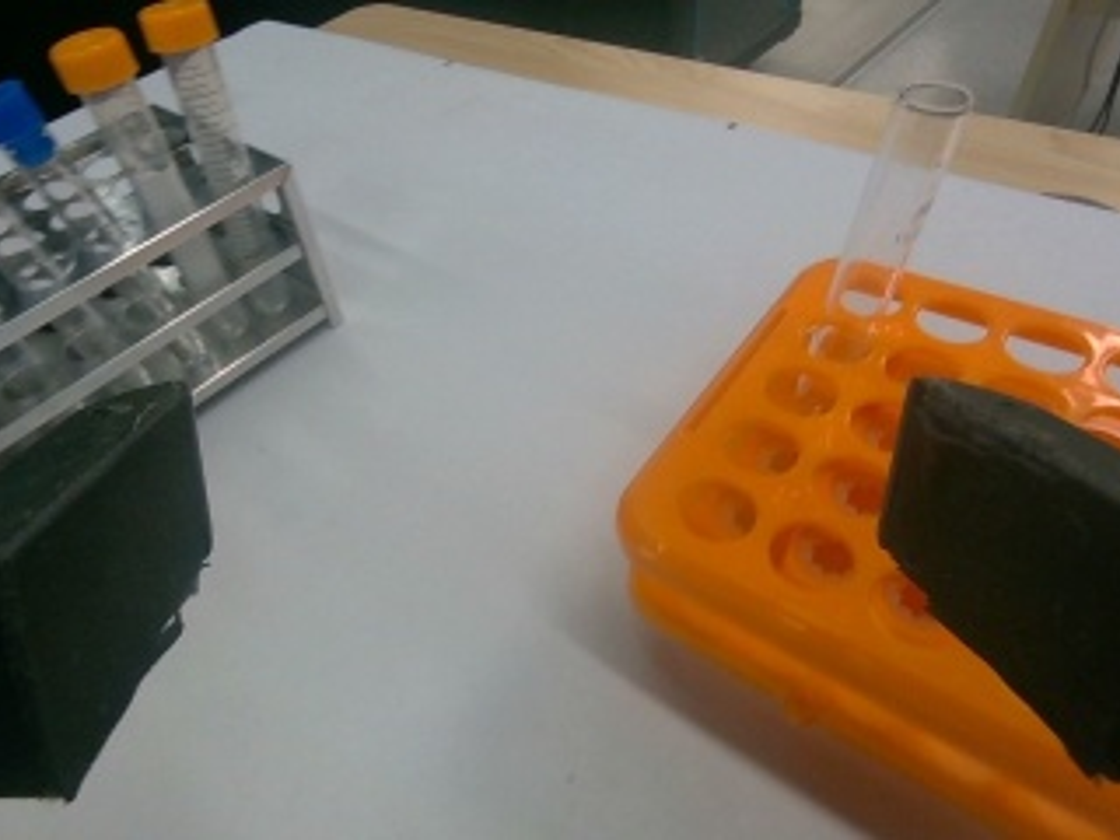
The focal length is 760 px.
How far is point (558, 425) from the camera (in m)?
0.265
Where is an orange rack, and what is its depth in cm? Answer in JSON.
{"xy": [764, 579], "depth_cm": 16.2}
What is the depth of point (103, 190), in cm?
27.2
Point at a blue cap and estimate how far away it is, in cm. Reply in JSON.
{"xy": [1, 110], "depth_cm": 21.1}
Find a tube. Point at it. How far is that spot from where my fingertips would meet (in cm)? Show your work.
Where the fingertips would meet: at (549, 464), depth ≈ 11.2 cm
Tube: at (929, 106), depth ≈ 15.8 cm
Forward = object depth - fingertip depth = 15.8 - 11.2 = 4.6 cm
Right of the fingertips ≈ 8.3 cm
Down from the fingertips ≈ -7.2 cm
Straight-line distance = √(forward² + right² + down²) = √(4.6² + 8.3² + (-7.2)²) = 11.9 cm
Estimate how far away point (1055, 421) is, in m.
0.078
